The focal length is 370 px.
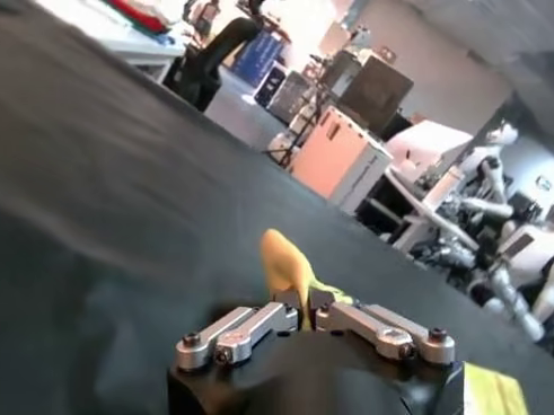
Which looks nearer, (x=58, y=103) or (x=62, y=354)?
(x=62, y=354)

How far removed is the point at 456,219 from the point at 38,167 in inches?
113.76

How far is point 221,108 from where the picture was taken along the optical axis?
4242 mm

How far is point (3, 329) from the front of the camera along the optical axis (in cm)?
15.4

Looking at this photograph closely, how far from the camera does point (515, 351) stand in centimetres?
59.9

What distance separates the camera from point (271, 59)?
6.888m

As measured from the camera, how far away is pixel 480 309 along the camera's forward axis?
0.679 meters

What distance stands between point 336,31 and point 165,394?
7.442m

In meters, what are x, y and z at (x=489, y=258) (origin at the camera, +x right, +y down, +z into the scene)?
(0.949, 0.229, 1.619)

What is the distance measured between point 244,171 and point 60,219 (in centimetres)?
28.8

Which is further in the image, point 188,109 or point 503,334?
point 503,334

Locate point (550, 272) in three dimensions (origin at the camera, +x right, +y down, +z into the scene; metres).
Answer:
(1.346, 0.319, 1.768)

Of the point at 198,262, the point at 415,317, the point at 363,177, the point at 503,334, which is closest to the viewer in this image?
the point at 198,262

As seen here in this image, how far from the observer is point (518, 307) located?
5.446ft

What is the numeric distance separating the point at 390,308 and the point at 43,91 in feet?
1.366

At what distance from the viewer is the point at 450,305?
1.922 ft

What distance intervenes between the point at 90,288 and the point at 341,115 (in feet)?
4.946

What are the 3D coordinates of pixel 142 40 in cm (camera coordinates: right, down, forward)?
(-29.2, -36.5, 81.4)

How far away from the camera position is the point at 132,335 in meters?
0.190

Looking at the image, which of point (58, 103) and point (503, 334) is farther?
point (503, 334)

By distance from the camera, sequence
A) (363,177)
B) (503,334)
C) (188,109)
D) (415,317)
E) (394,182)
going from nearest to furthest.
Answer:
(415,317) → (188,109) → (503,334) → (363,177) → (394,182)

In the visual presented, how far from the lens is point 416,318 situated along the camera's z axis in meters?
0.445

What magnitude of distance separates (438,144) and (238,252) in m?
2.442
